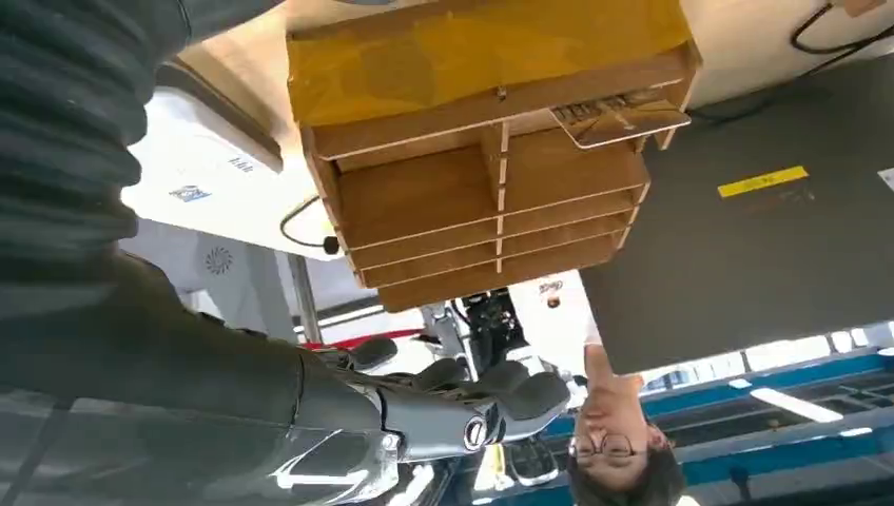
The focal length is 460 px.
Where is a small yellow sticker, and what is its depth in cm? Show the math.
Position in the image: (790, 174)
Edges: (719, 192), (804, 171)
Size in pixels = √((804 − 719)² + (192 − 171)²) = 88 px
Actual size ≈ 7.9 cm
Distance = focal length × actual size / size in pixels = 460 × 7.9 / 88 = 41.3 cm
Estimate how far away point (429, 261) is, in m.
0.358
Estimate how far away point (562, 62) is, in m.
0.249
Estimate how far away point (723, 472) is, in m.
3.785
